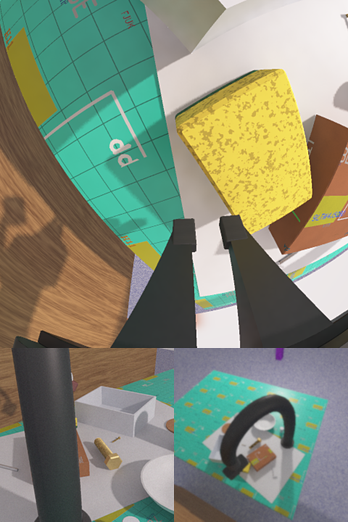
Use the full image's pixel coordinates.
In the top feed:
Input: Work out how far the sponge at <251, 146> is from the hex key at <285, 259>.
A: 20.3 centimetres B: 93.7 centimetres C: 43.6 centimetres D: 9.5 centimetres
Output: A: 20.3 centimetres
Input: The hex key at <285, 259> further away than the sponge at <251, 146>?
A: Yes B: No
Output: A: Yes
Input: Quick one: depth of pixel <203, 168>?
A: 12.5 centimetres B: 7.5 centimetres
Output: B: 7.5 centimetres
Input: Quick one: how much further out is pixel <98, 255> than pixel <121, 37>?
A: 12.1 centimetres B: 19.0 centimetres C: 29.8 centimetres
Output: C: 29.8 centimetres
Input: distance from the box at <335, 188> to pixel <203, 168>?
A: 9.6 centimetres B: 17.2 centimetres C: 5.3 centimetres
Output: A: 9.6 centimetres
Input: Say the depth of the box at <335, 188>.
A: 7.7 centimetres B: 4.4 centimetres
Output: A: 7.7 centimetres
